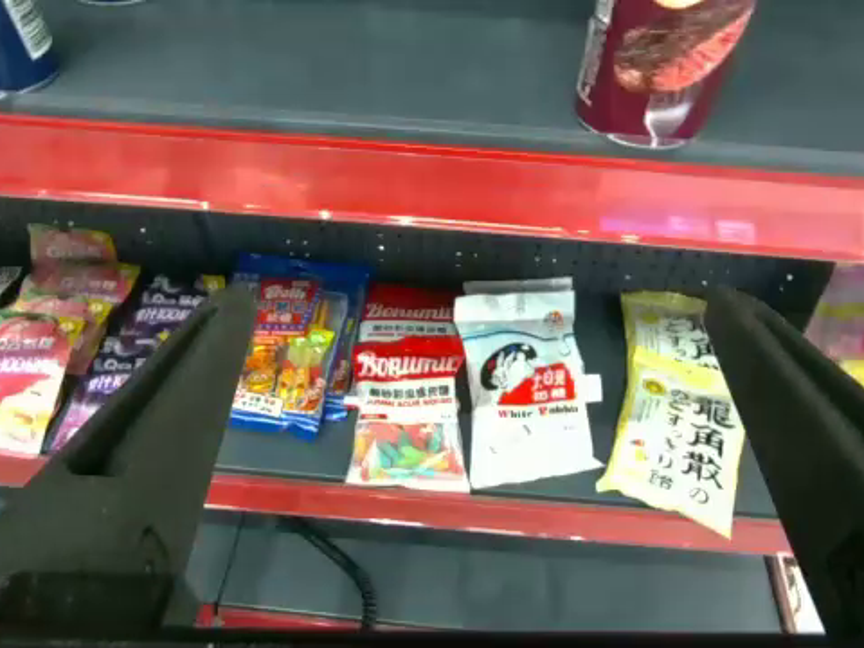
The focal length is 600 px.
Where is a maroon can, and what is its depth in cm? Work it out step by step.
Position in the image: (659, 63)
Endpoints: (580, 75), (724, 75)
Size in the image = 724 - 580 = 144 px
Real size ≈ 6.1 cm
Distance = focal length × real size / size in the image = 600 × 6.1 / 144 = 25.4 cm
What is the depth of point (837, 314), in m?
0.68
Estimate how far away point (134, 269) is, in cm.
77.9
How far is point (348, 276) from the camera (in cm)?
75.2
